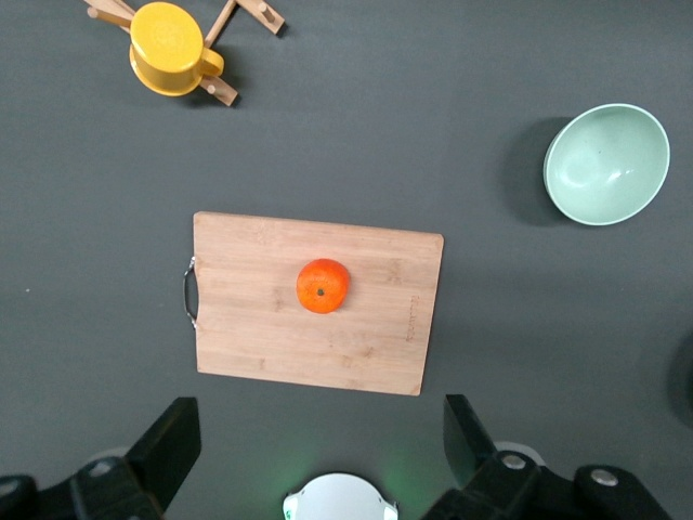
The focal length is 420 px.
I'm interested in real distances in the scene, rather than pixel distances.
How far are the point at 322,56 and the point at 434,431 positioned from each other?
55.1 centimetres

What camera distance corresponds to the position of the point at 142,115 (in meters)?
0.537

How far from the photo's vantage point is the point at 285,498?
690mm

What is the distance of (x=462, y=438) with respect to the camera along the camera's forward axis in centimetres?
12.3

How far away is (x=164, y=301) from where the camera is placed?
605mm

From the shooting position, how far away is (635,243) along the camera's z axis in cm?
54.9

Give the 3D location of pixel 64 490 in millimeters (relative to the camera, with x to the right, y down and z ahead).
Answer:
(-71, 56, 104)

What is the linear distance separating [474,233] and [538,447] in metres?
0.355

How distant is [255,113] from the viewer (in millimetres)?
530

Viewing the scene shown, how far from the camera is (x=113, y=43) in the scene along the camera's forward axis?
20.33 inches

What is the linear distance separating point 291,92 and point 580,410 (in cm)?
60.6

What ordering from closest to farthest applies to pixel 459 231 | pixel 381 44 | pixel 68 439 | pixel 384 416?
pixel 381 44 < pixel 459 231 < pixel 384 416 < pixel 68 439

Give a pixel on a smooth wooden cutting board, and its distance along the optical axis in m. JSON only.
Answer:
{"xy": [260, 324], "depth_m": 0.596}

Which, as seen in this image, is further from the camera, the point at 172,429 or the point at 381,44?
the point at 381,44

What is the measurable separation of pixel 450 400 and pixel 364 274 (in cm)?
42.7

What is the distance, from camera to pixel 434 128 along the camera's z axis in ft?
1.719

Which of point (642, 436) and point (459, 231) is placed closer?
point (459, 231)

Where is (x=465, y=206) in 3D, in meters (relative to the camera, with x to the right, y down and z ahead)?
(0.151, -0.076, 0.548)
